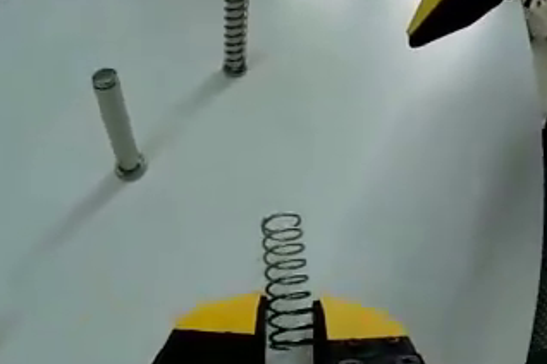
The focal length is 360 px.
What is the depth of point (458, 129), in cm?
22.4
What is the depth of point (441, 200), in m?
0.180
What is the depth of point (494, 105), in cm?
25.0
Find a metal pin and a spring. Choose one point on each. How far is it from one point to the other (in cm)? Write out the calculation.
Metal pin: at (105, 81), depth ≈ 13.3 cm
Spring: at (284, 251), depth ≈ 15.1 cm
Offset in the image plane ≈ 10.2 cm
Depth offset = 15.1 − 13.3 = 1.8 cm
Straight-line distance = √(offset in the image plane² + depth offset²) = √(10.2² + 1.8²) = 10.4 cm
